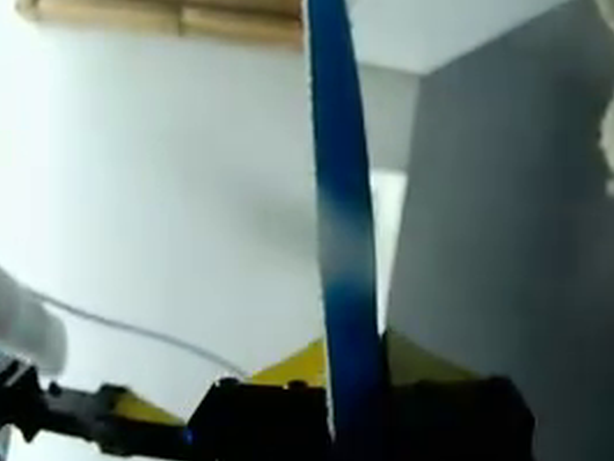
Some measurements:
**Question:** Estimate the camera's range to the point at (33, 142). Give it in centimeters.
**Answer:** 147 cm

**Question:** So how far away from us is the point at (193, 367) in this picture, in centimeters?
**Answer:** 161 cm

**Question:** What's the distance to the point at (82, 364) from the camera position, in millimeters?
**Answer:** 1584 mm

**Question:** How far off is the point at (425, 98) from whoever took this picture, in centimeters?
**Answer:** 63 cm

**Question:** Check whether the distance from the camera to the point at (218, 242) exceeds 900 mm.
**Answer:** yes

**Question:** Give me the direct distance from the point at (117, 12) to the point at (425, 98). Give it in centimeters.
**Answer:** 109 cm

